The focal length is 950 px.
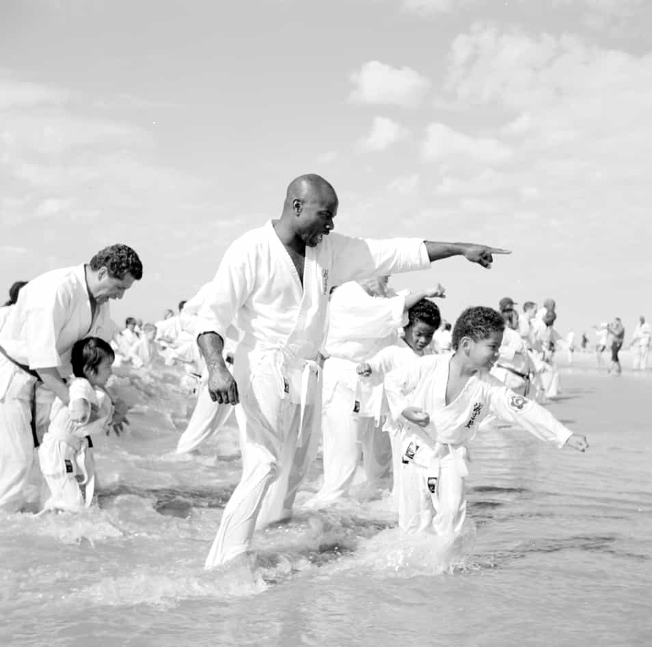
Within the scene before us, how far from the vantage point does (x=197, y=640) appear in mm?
3992

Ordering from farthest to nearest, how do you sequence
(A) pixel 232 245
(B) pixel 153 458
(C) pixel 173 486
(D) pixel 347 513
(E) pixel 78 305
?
(B) pixel 153 458 > (C) pixel 173 486 > (D) pixel 347 513 > (E) pixel 78 305 > (A) pixel 232 245

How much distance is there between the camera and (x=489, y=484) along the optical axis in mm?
9047

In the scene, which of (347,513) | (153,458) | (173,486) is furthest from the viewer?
(153,458)

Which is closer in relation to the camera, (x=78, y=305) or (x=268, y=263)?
(x=268, y=263)

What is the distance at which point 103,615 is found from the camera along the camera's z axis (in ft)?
14.3

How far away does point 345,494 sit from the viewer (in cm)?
756

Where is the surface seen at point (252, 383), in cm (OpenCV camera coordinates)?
(-39, 32, 509)

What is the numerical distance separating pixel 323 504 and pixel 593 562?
2.41 metres

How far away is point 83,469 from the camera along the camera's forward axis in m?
6.57

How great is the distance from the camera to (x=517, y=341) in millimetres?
15984

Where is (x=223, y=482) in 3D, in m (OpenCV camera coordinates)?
(-0.99, 1.53, 9.14)

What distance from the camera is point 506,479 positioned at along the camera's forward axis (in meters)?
9.37

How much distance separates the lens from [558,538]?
6.35 m

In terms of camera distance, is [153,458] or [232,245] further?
[153,458]

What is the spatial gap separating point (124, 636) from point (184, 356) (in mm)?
9879

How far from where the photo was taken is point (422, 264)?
543cm

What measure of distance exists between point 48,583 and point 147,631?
1.15m

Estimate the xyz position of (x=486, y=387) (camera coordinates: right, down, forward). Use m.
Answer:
(0.93, 0.37, 5.50)

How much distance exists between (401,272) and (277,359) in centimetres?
92

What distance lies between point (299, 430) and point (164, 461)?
5.43m

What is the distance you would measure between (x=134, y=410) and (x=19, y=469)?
9.40m
